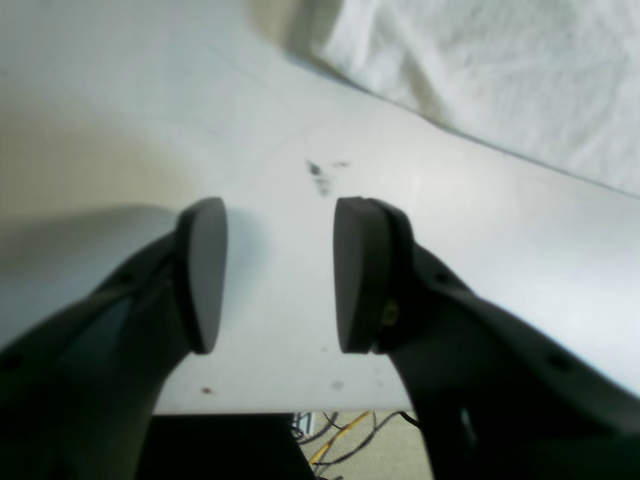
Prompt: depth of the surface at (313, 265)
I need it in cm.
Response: about 14.1 cm

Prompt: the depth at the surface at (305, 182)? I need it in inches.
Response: about 5.4 in

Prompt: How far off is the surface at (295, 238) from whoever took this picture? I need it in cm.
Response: about 13.8 cm

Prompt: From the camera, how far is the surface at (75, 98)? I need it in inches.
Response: about 4.2 in

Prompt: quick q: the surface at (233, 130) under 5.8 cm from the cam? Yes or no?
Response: no

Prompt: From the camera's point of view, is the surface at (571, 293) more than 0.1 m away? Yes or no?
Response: yes

